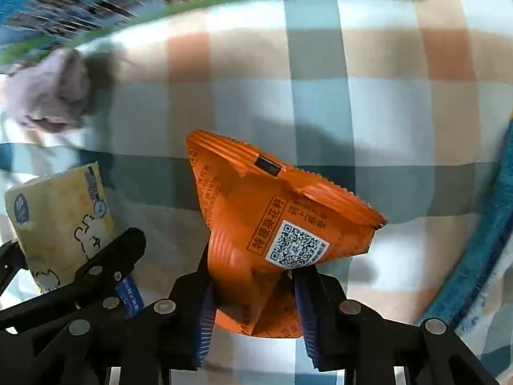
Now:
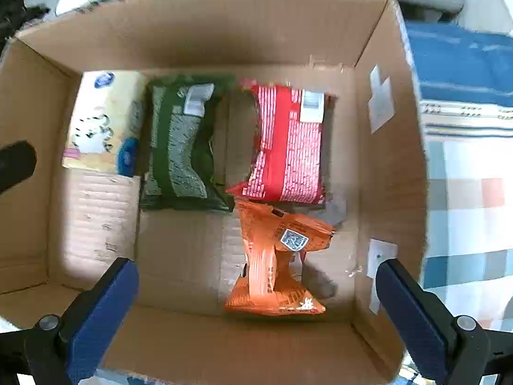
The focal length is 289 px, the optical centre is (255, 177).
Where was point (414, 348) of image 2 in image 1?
on the gripper
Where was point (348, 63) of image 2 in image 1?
out of view
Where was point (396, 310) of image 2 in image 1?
on the gripper
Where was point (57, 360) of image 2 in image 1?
on the gripper
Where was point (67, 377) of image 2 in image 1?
on the gripper
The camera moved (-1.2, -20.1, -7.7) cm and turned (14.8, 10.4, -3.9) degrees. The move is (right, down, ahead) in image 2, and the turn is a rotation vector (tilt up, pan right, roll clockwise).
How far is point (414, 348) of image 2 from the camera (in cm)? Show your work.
Match in image 1: it moves with the camera, so can't triangulate
Estimated depth ≈ 6.7 cm
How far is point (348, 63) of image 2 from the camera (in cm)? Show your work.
Match in image 1: out of view, so can't triangulate
Estimated depth ≈ 25.2 cm
